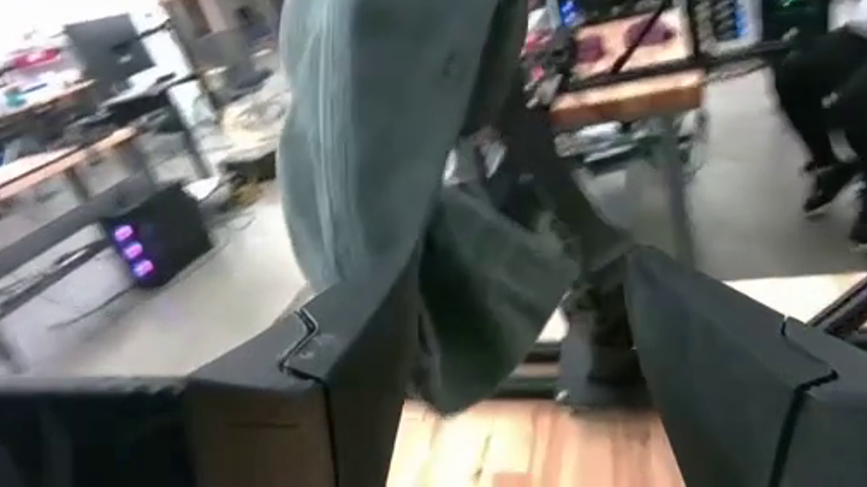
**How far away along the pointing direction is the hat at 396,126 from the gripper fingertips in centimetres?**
About 4.8 cm, forward only.

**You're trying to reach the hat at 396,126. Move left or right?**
Left for the hat at 396,126.

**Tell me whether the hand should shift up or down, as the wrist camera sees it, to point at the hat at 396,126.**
Move the hand up.

